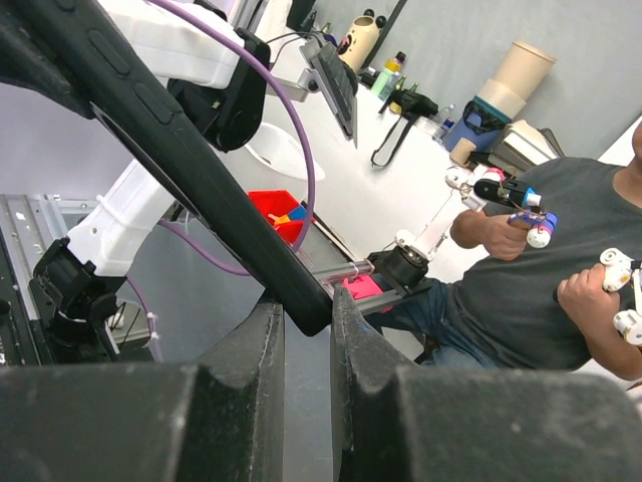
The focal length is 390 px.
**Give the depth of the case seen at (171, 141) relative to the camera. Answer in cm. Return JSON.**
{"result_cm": 9.9}

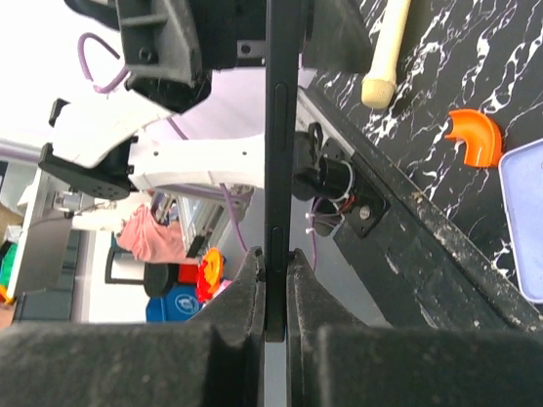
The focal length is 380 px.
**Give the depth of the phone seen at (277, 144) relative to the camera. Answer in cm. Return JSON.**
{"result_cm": 10.1}

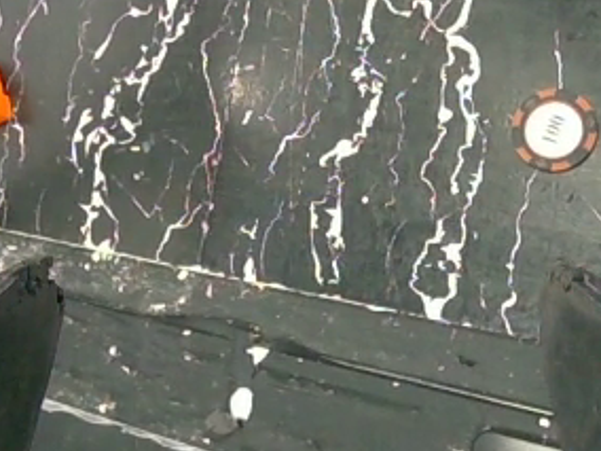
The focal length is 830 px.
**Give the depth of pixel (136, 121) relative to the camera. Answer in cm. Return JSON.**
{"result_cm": 50.0}

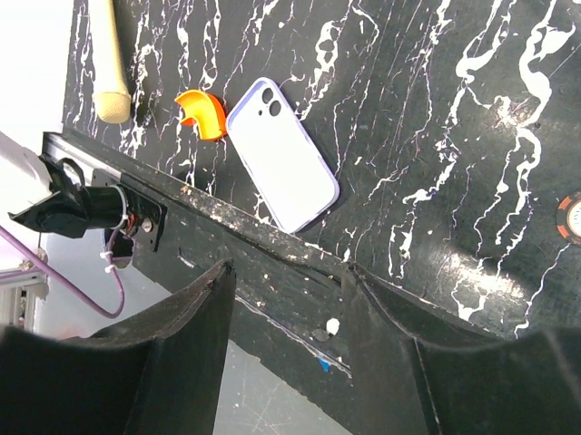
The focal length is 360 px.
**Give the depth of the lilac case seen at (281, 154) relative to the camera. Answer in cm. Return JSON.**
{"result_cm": 35.8}

